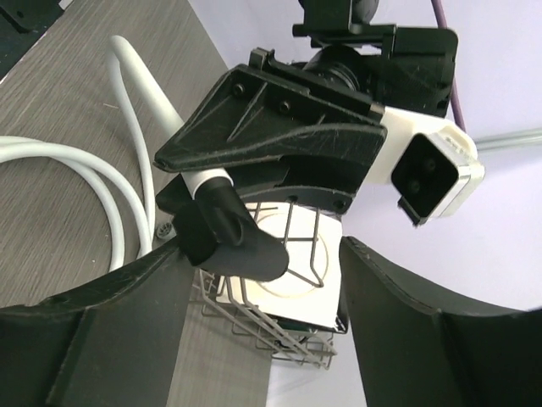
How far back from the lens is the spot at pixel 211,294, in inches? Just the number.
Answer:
21
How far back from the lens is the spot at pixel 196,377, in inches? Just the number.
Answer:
21
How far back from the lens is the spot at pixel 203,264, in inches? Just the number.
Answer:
5
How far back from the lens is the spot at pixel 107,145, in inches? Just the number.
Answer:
16
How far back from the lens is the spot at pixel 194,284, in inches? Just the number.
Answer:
21
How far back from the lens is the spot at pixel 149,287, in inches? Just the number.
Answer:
4
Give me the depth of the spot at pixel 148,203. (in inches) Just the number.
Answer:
18
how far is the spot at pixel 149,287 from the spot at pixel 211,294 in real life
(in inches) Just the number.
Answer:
18
